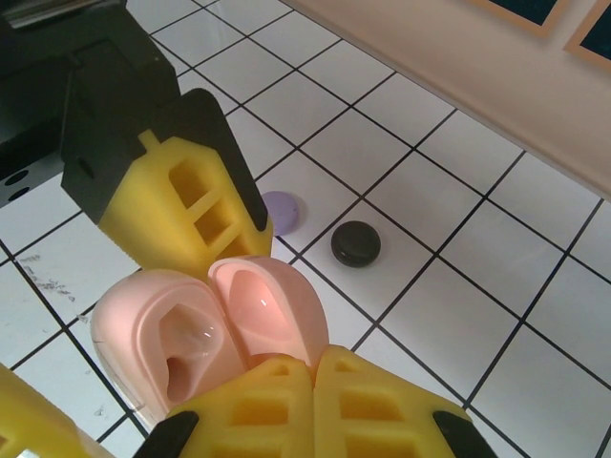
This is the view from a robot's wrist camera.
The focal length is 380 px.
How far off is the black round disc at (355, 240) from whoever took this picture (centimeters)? About 37.1 cm.
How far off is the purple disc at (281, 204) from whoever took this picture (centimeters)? About 38.9 cm.
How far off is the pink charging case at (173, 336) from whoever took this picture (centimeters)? About 7.8 cm.
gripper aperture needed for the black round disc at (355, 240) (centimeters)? About 4.8 cm.
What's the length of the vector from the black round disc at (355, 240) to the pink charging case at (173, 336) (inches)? About 12.0 in.
